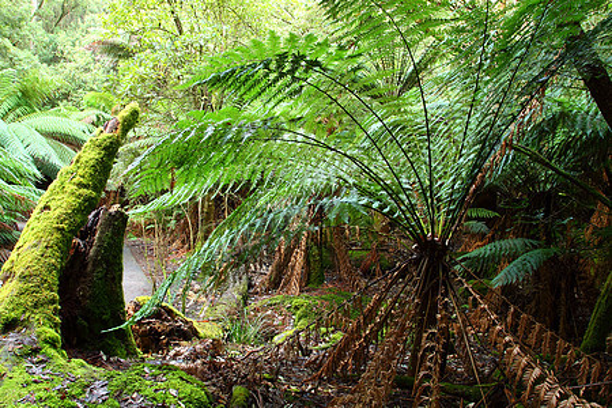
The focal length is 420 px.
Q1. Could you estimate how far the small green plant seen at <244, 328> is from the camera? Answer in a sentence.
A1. The distance from the camera to the small green plant seen at <244, 328> is 3.54 m.

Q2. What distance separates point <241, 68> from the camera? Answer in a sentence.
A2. The distance from the camera to point <241, 68> comes out to 1.87 m.

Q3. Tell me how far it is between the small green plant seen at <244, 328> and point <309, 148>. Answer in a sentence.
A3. Measured in 3D, the distance from the small green plant seen at <244, 328> to point <309, 148> is 1.98 m.

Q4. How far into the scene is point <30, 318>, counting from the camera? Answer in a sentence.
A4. As far as I can tell, point <30, 318> is 2.28 m from the camera.

